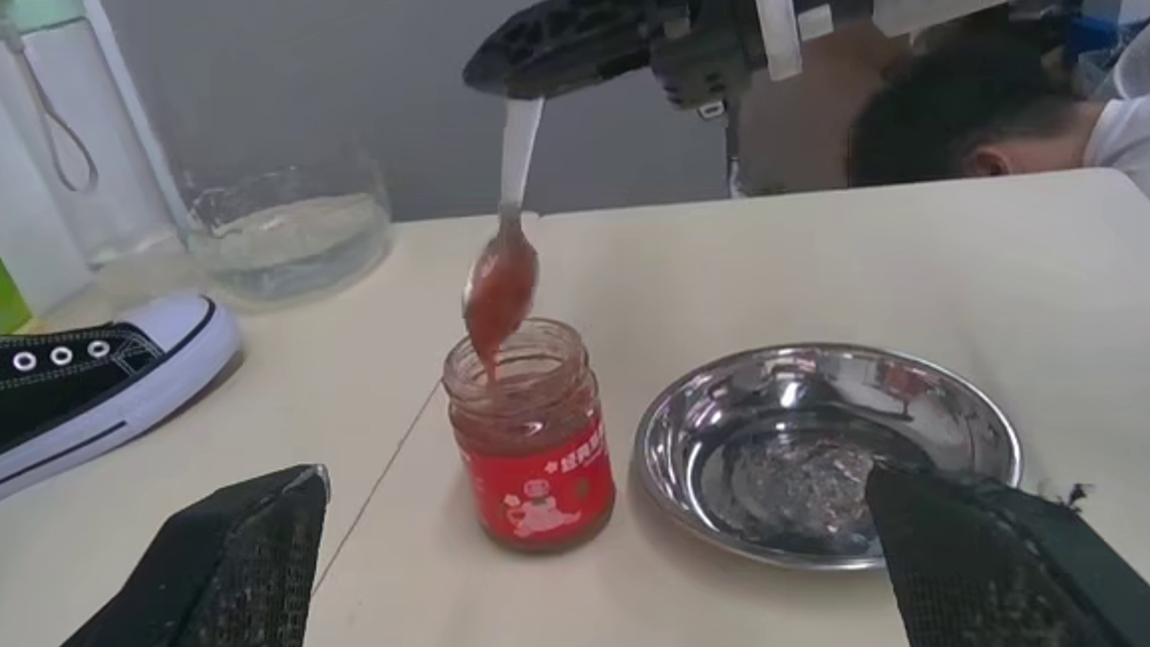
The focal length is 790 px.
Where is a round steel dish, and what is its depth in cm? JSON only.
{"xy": [759, 448], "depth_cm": 33.0}
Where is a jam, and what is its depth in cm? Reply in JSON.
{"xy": [528, 429], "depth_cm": 27.7}
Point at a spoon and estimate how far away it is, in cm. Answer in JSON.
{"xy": [498, 295], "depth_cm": 27.7}
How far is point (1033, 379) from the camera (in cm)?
34.4
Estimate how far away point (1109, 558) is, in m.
0.066
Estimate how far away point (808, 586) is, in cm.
27.7
